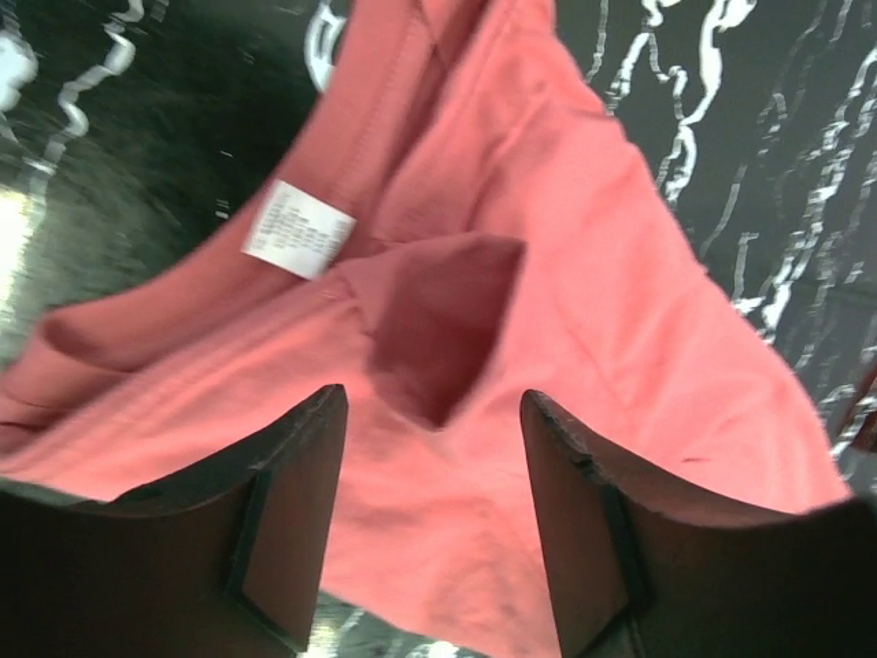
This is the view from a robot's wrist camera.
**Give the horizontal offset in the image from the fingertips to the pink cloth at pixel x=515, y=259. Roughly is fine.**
3cm to the right to line up with the pink cloth at pixel x=515, y=259.

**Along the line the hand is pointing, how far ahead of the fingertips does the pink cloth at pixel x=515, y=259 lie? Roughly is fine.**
7cm.

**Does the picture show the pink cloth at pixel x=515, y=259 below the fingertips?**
No.

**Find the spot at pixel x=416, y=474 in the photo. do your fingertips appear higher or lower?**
The fingertips are higher in the photo.

